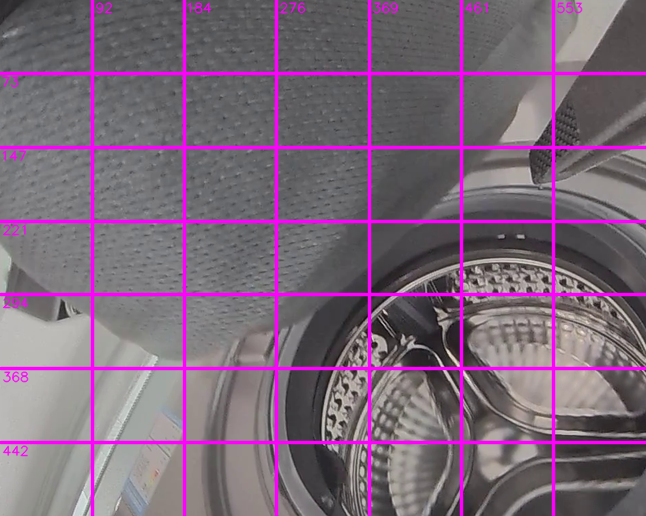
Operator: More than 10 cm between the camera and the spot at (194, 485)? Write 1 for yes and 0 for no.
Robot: 1
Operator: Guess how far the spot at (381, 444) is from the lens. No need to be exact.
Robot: ~50 cm
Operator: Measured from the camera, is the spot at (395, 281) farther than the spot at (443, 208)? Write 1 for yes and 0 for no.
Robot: 1
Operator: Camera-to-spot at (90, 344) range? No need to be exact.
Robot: ~191 cm
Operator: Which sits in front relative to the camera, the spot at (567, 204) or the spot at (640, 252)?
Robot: the spot at (640, 252)
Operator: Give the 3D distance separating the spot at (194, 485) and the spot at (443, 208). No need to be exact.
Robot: ~34 cm
